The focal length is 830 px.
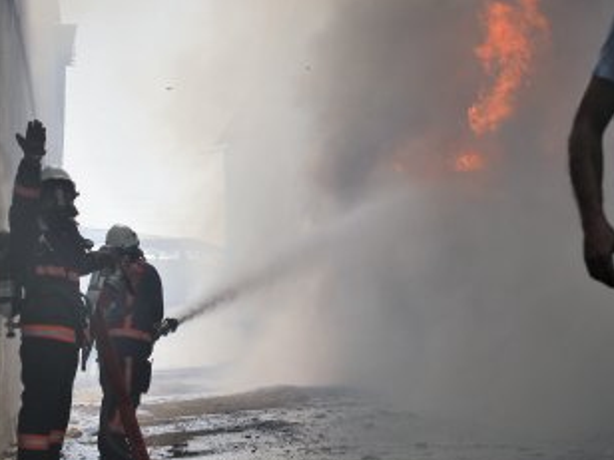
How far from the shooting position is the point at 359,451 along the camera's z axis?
274 inches

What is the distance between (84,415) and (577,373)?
7.34 m

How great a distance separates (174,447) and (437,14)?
1352 cm

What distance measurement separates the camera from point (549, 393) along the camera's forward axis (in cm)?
1143

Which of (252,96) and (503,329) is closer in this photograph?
(503,329)

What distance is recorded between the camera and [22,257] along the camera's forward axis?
5.39 meters

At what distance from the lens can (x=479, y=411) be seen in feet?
34.6

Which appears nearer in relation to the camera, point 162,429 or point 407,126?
point 162,429

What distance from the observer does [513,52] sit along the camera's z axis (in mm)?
16563

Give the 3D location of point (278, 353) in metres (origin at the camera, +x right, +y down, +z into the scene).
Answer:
(-0.93, 3.93, 26.49)

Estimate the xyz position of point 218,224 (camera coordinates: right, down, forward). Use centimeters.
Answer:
(-654, -44, 6123)

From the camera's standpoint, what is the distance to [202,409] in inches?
455

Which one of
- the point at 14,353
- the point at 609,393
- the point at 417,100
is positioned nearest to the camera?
the point at 14,353

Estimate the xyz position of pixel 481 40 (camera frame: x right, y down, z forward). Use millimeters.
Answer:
(3649, -3965, 17528)

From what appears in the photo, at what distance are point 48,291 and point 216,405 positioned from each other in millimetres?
7036

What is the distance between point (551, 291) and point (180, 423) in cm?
790

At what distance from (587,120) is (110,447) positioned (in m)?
5.00

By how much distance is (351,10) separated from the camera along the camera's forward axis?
21.5 m

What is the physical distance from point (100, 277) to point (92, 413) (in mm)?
6491

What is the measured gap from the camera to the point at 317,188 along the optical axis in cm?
2630

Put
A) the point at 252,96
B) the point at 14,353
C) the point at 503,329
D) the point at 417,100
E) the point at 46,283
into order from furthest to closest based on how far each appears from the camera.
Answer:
the point at 252,96
the point at 417,100
the point at 503,329
the point at 14,353
the point at 46,283

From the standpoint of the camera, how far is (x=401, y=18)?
19.8 meters

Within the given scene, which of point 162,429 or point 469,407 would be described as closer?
point 162,429
